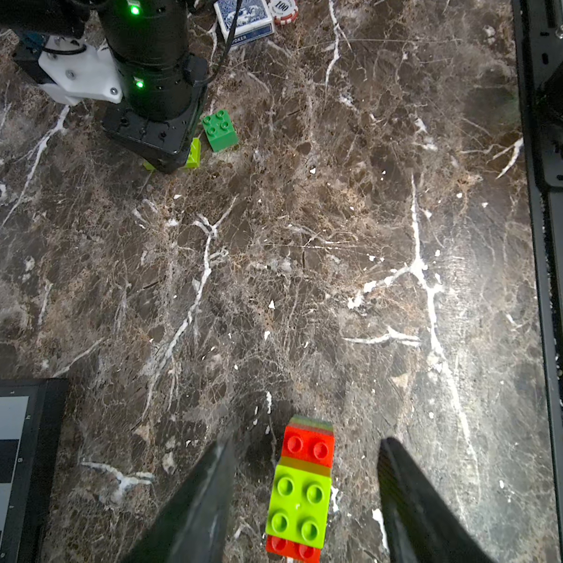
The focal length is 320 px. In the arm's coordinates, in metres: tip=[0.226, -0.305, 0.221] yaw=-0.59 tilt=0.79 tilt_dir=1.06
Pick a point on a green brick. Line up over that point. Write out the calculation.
Green brick: pixel (299, 499)
Where the gripper would land: (319, 406)
Error right in the image ~ -0.008 m
Error up in the image ~ -0.038 m
Image right, in the arm's axes = (cos(yaw), sin(yaw)) = (cos(-0.59), sin(-0.59)) = (0.831, -0.556)
Image up, in the arm's axes = (-sin(yaw), cos(yaw)) = (0.556, 0.831)
Move = error right * image right + error up * image up = -0.008 * (0.831, -0.556) + (-0.038) * (0.556, 0.831) = (-0.028, -0.027) m
New position = tip + move = (0.226, -0.305) + (-0.028, -0.027) = (0.198, -0.332) m
Length of the move = sqrt((-0.028)**2 + (-0.027)**2) = 0.039 m
Lined up before the move (within 0.02 m)? 0.039 >= 0.02, so no
